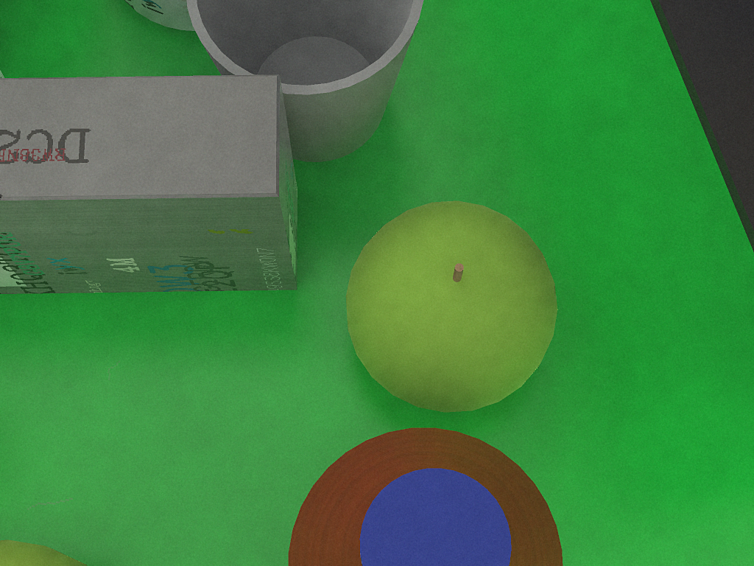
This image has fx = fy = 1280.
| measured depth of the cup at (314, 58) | 45.6 centimetres |
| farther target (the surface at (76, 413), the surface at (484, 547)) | The surface at (76, 413) |
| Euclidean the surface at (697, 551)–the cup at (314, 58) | 21.3 centimetres |
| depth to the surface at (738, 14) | 45.8 centimetres |
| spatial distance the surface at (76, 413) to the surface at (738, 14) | 27.0 centimetres |
